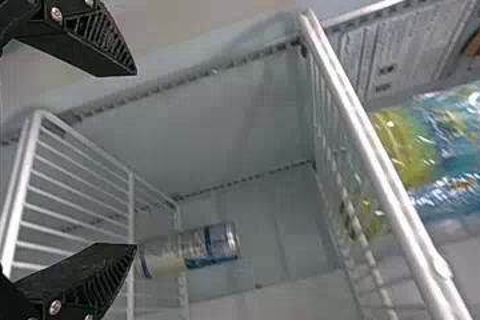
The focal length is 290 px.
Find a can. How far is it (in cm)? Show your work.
Location: (203, 247)
Edge pixels: (137, 264), (237, 239)
Span in the image = √((237 − 137)² + (264 − 239)²) = 103 px
Physical span ≈ 13.0 cm
Distance from the camera = focal length × physical span / span in the image = 290 × 13.0 / 103 = 36.6 cm
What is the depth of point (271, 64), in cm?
31.3
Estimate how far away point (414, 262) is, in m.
0.146
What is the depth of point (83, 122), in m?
0.334
